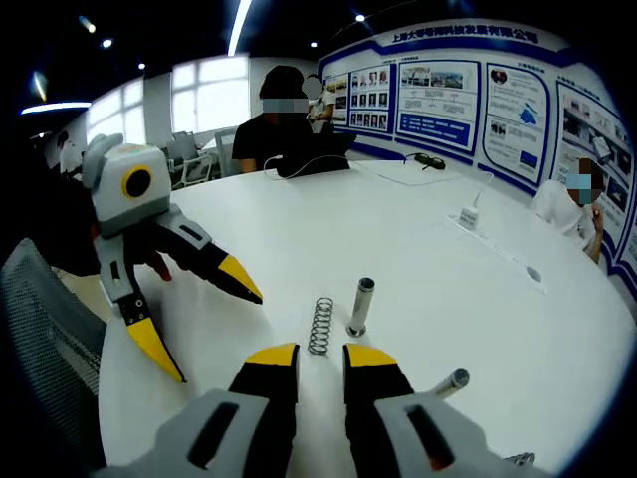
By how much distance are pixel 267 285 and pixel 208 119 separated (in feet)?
15.25

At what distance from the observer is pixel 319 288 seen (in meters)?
0.21

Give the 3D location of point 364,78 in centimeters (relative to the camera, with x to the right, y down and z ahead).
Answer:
(67.2, -263.9, 246.7)

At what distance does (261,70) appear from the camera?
3.09 metres

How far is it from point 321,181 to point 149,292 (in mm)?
447

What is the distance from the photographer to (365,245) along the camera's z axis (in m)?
0.28

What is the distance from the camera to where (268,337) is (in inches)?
6.33

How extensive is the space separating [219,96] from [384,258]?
4706 millimetres

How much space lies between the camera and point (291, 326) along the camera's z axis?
17.2 centimetres

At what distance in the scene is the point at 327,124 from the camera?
2.00 metres

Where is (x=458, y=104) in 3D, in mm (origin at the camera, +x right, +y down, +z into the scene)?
(1402, -1461, 1439)

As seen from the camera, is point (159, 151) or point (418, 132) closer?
point (159, 151)

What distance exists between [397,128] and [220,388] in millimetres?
3010

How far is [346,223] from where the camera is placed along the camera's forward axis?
329mm

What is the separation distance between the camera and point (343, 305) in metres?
0.19

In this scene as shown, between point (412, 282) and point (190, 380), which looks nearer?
point (190, 380)

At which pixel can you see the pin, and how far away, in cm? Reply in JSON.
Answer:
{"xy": [360, 306], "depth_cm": 14.4}

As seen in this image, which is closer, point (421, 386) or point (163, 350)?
point (163, 350)
